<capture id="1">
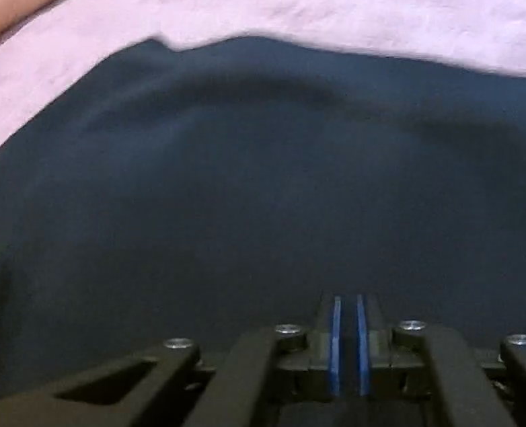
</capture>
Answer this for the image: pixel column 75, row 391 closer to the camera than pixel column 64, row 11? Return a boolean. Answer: true
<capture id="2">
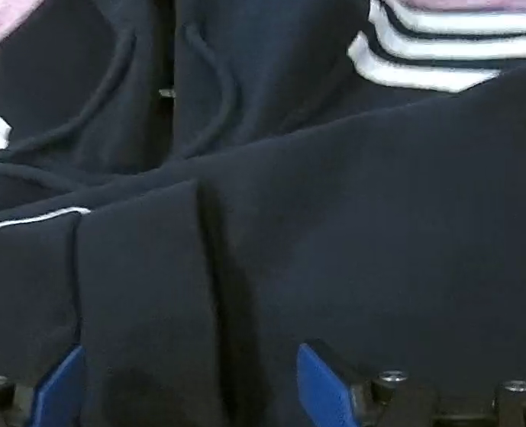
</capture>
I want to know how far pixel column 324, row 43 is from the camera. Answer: about 24.7 cm
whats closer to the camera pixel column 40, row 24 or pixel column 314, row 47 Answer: pixel column 314, row 47
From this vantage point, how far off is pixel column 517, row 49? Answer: about 23.0 cm
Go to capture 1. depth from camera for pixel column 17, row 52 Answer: about 49.8 cm
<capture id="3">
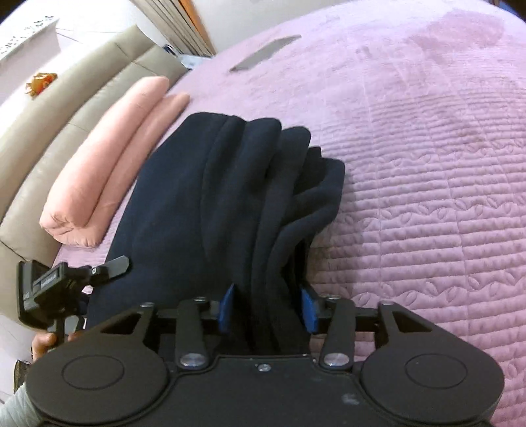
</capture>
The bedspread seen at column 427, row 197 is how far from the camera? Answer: about 19.2 cm
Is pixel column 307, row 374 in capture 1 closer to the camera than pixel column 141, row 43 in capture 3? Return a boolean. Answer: true
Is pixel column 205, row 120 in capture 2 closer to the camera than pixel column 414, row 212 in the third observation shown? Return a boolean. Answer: false
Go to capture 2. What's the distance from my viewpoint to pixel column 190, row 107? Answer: about 25.5 cm
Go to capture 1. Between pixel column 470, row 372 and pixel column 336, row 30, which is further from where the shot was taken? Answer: pixel column 336, row 30
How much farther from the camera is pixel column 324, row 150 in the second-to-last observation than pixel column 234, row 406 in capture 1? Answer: 9.8 cm
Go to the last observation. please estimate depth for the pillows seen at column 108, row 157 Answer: about 57.2 cm
